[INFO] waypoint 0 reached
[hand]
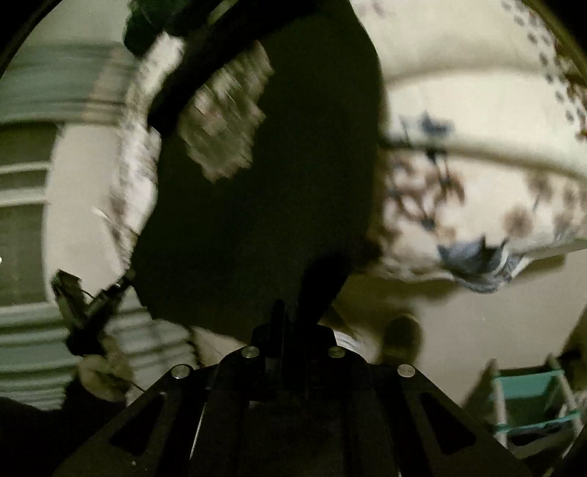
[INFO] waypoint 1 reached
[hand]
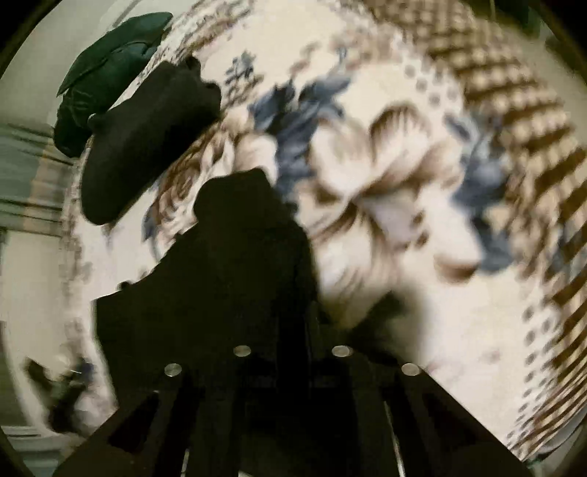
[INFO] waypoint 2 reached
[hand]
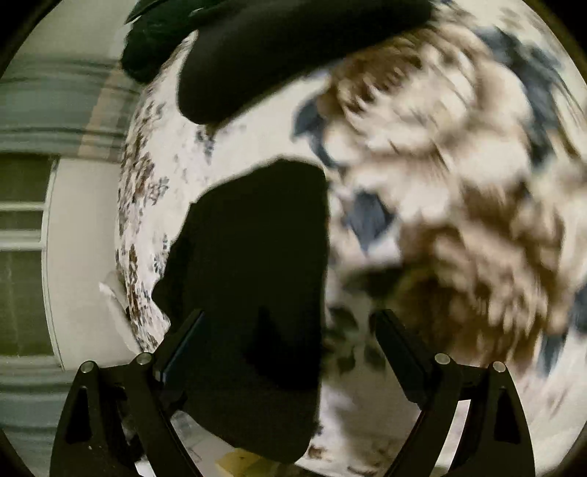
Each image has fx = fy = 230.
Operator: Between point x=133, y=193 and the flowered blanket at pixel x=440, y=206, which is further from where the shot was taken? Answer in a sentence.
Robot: Point x=133, y=193, it's more distant.
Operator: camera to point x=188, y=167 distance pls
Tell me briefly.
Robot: Roughly 14.6in.
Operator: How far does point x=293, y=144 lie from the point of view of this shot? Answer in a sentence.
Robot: Point x=293, y=144 sits about 8.8in away.
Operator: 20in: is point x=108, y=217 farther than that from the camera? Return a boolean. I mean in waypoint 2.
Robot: true
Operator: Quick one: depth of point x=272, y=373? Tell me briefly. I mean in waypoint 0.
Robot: Estimated at 2.6in.
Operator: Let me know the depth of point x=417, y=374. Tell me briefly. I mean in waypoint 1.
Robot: About 2.4in.
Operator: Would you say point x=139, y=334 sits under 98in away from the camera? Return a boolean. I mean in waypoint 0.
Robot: true
